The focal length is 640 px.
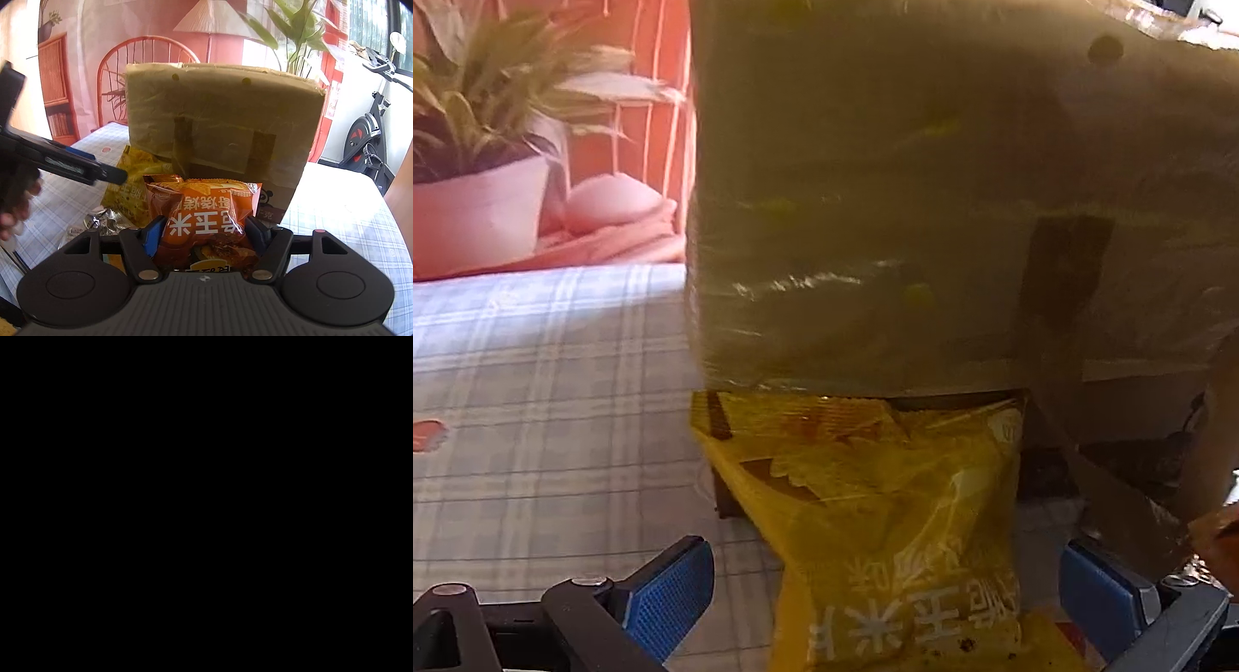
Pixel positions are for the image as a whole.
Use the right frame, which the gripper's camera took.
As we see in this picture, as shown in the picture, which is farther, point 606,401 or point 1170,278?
point 606,401

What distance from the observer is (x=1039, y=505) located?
283 millimetres

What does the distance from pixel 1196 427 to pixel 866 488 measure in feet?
0.554

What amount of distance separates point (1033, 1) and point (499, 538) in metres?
0.285

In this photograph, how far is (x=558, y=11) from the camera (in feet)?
1.326

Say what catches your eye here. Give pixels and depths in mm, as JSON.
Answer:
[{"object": "blue checked cloth", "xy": [424, 417], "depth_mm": 302}, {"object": "tilted cardboard box", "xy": [982, 200], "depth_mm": 183}, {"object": "yellow snack bag", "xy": [885, 501], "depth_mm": 190}]

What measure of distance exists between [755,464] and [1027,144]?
129 mm

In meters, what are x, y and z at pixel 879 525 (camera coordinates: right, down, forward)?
(0.016, 0.056, 0.184)

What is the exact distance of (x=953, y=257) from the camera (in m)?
0.194

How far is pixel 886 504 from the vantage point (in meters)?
0.189

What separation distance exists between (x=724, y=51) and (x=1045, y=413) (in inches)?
6.69

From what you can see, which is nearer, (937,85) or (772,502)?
(937,85)

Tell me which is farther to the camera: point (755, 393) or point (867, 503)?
point (755, 393)

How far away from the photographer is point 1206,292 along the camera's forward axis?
214 millimetres

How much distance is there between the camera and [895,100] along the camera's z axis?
0.533 feet

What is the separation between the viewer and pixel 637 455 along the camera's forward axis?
29.6 cm

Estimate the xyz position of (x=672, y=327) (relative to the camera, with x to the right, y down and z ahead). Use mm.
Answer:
(-93, -6, 379)

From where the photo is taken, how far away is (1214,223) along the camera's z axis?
194 mm
